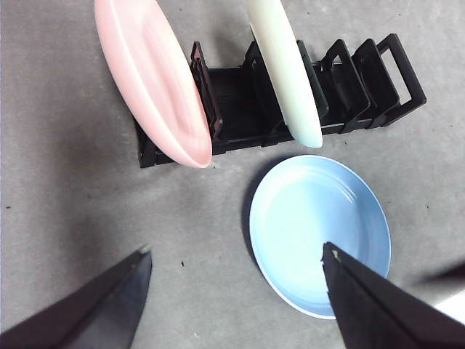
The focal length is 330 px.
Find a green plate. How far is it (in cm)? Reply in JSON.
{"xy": [283, 65], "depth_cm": 29.1}
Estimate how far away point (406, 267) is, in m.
0.459
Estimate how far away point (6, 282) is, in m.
0.302
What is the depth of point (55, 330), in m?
0.073
